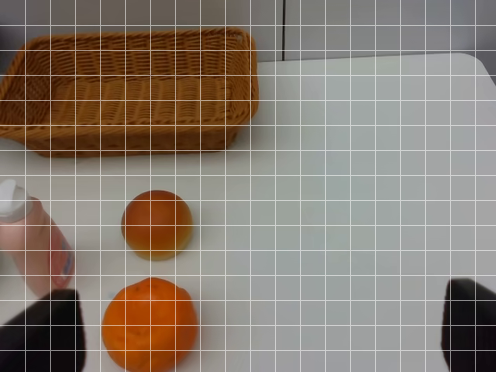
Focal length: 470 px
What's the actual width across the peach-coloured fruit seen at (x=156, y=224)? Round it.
~7 cm
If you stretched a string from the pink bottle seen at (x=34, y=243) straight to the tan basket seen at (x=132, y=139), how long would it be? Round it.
~17 cm
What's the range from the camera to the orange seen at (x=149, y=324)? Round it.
~34 cm
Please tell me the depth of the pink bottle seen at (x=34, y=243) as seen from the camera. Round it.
~38 cm
